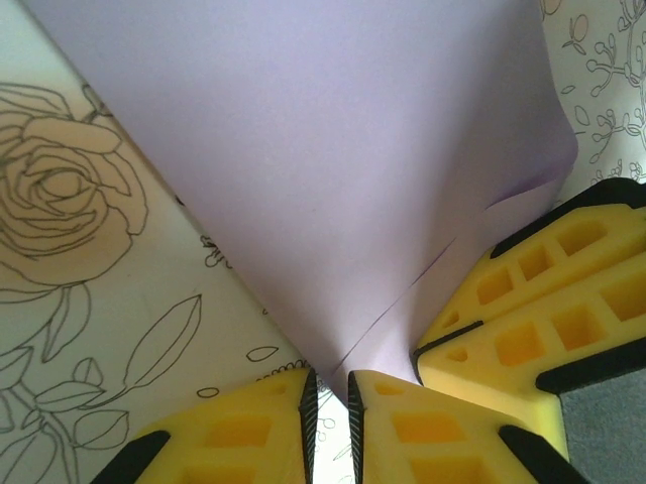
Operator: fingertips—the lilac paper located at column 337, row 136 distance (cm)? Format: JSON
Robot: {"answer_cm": 5.8}
